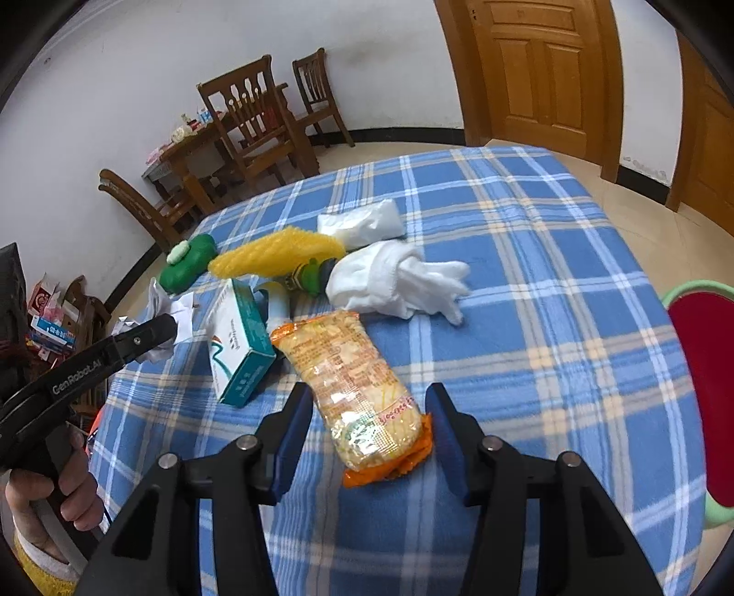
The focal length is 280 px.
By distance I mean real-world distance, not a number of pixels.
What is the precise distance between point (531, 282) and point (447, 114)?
1.82 m

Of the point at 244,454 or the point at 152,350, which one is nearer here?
the point at 244,454

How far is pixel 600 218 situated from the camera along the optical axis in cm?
17.1

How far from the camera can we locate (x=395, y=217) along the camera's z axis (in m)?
0.21

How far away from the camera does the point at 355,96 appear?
161.7 centimetres

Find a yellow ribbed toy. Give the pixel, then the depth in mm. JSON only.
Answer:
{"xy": [280, 252], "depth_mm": 176}

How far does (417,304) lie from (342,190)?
21.3cm

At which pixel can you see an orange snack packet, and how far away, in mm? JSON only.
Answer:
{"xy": [353, 380], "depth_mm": 117}

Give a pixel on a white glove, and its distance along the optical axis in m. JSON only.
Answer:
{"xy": [399, 279], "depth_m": 0.153}

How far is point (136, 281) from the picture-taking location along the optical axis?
1.91 m

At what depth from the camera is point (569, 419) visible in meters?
0.11

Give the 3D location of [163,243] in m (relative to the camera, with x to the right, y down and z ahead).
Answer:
(-1.560, -0.571, 1.673)

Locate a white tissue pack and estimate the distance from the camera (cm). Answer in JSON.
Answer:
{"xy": [363, 224], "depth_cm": 21.1}

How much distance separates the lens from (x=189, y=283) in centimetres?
28.6

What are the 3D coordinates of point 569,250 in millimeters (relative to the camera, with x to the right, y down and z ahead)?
(149, -51, 165)

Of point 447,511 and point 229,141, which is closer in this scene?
point 447,511

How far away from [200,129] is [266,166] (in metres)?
0.42

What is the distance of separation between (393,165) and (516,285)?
23.8 centimetres

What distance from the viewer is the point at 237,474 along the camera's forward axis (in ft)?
0.20

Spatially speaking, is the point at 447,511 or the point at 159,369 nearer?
the point at 447,511

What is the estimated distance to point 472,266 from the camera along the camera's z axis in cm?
18.3

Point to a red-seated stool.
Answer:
[707, 399]
